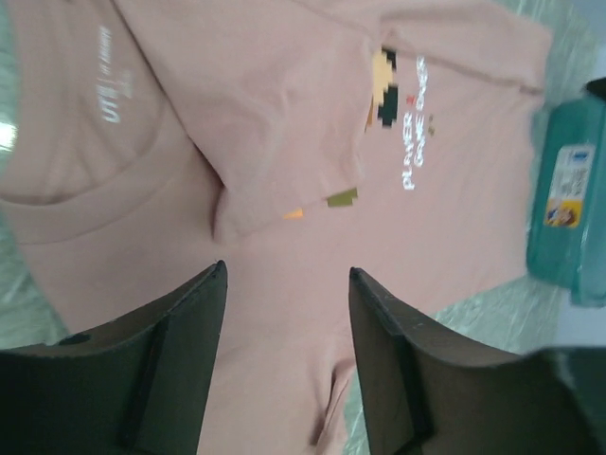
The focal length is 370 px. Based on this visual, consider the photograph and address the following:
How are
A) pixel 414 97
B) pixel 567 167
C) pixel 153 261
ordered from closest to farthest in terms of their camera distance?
pixel 153 261 → pixel 414 97 → pixel 567 167

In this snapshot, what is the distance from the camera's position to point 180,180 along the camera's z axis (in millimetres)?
247

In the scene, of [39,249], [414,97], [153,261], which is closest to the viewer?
[39,249]

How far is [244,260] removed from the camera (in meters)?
0.285

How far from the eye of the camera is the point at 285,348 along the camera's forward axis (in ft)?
1.046

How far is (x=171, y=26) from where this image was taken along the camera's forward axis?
233 millimetres

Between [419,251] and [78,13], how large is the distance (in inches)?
14.50

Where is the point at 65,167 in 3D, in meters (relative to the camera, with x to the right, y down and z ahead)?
(-0.133, -0.035, 0.207)

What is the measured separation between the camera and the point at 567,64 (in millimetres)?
636

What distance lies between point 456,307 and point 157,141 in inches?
16.70

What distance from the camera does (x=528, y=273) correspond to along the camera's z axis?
0.630 m

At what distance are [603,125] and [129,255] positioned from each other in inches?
25.71

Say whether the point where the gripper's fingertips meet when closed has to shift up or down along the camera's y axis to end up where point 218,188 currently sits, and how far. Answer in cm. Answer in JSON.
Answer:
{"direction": "up", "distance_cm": 4.7}

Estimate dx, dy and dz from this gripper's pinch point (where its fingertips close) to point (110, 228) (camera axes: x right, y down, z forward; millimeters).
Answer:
(-110, -18, 75)

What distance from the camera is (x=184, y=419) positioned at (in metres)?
0.099

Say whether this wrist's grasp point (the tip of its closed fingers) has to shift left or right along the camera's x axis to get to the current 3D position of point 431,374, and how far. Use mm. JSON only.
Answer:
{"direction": "right", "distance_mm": 25}

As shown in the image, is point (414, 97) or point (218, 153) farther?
point (414, 97)

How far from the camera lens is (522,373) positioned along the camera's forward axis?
0.126 feet

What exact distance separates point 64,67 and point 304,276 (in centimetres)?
22.1

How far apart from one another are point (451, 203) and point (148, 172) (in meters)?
0.356

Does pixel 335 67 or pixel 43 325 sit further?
pixel 335 67

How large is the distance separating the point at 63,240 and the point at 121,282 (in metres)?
0.042

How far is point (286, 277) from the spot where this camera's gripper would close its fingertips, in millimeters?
163

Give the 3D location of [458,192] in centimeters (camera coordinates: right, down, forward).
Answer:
(19.6, -4.6, 46.2)

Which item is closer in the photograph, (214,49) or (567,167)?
(214,49)

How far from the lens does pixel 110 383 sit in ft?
0.200

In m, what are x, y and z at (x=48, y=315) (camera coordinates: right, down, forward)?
(-0.145, 0.049, 0.210)
